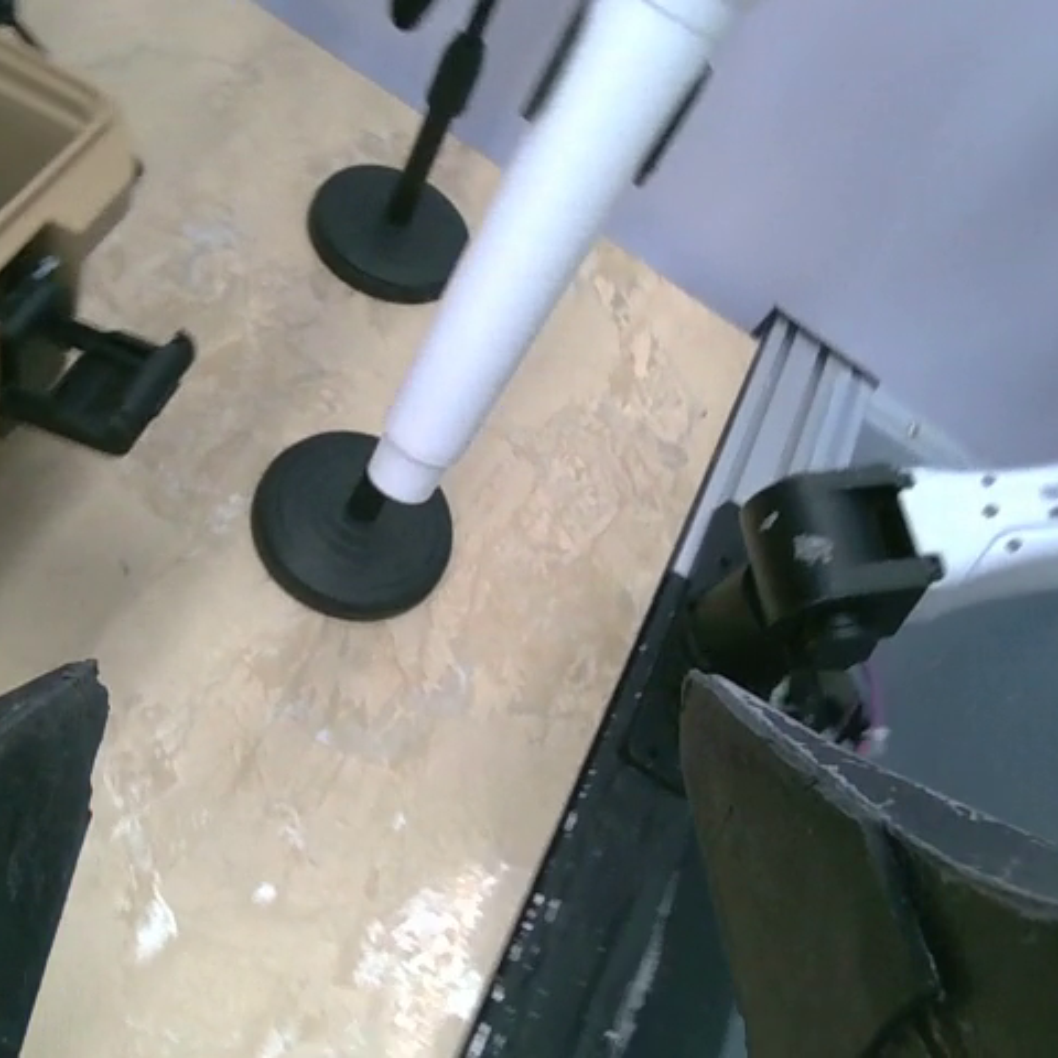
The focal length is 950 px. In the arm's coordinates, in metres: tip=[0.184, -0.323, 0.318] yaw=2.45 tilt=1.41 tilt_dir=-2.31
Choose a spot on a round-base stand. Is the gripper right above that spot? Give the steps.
Round-base stand: pixel (355, 563)
Spot straight below the gripper: (195, 964)
Offset right in the image ≈ 0.054 m
Offset up in the image ≈ 0.190 m
Image right, in the arm's axes = (cos(yaw), sin(yaw)) = (cos(2.45), sin(2.45)) = (-0.770, 0.638)
Image up, in the arm's axes = (-sin(yaw), cos(yaw)) = (-0.638, -0.770)
Move = offset right × image right + offset up × image up = 0.054 × (-0.770, 0.638) + 0.190 × (-0.638, -0.770) = (-0.163, -0.112) m
Goal = tip + move = (0.184, -0.323) + (-0.163, -0.112) = (0.021, -0.435) m
Length of the move = √((-0.163)² + (-0.112)²) = 0.198 m
Lined up (within 0.02 m)? 0.198 ≥ 0.02, so no
